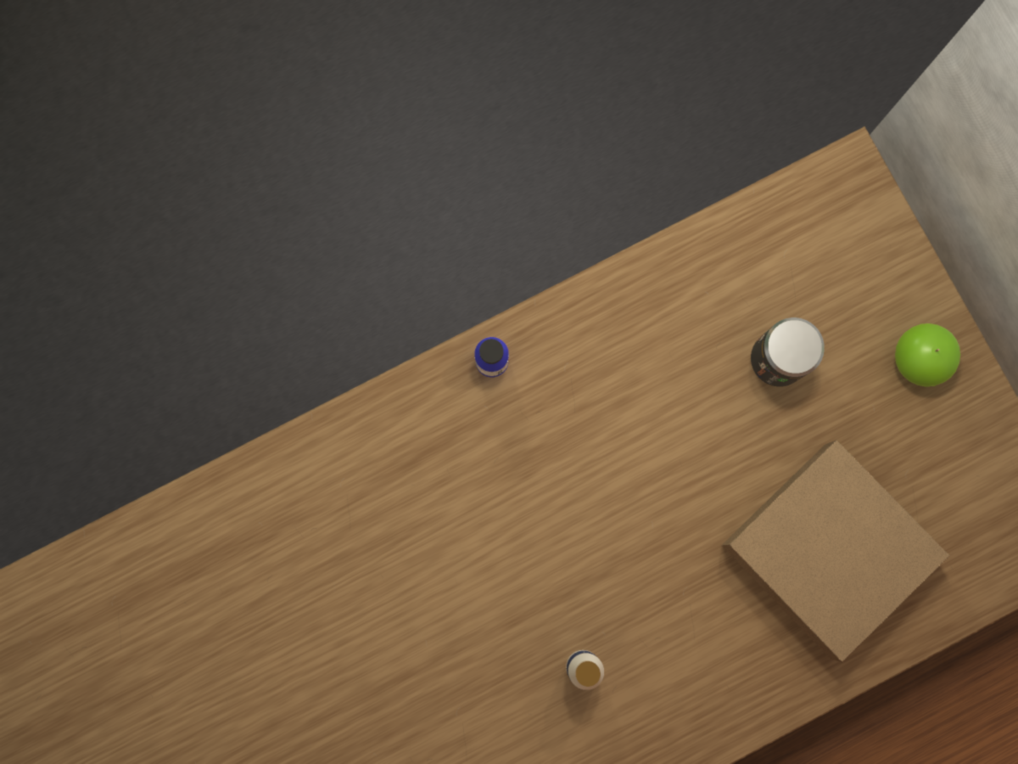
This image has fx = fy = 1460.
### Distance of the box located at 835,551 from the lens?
Somewhere near 1.80 m.

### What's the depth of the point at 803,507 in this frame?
The camera is 1.81 m from the point at 803,507.

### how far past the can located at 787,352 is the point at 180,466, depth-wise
0.89 m.

